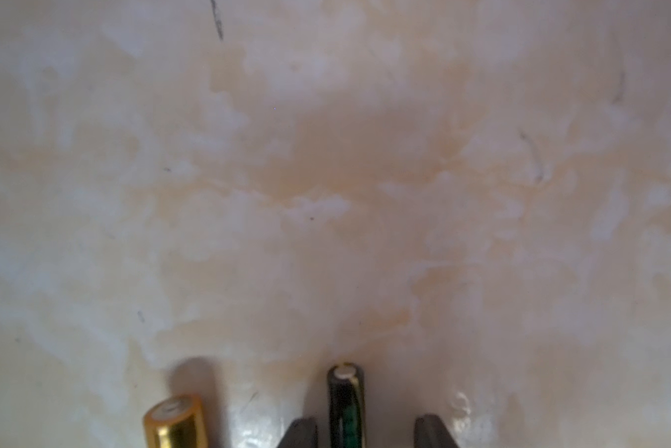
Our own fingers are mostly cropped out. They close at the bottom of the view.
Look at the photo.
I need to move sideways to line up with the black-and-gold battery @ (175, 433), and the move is 5 centimeters left.
